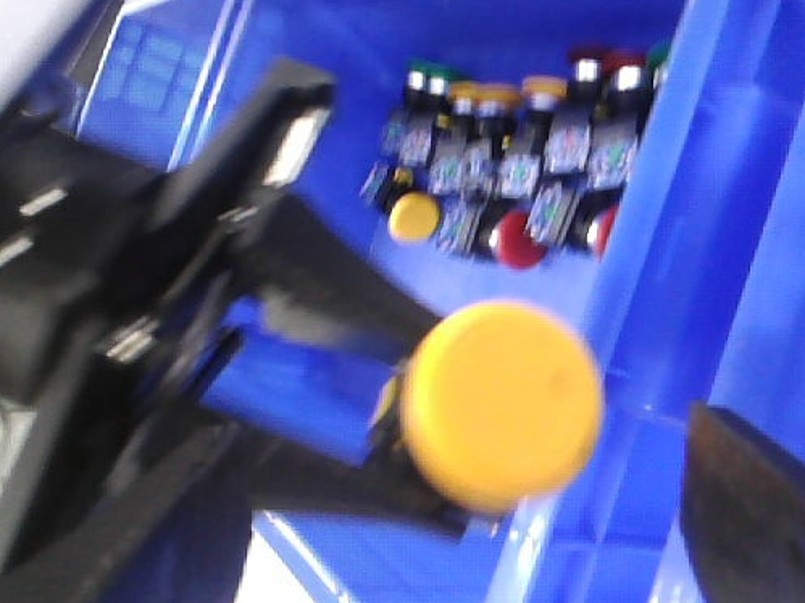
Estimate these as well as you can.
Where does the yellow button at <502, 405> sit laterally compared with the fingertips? 0.7 cm to the right
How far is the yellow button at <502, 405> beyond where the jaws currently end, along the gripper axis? about 1.7 cm
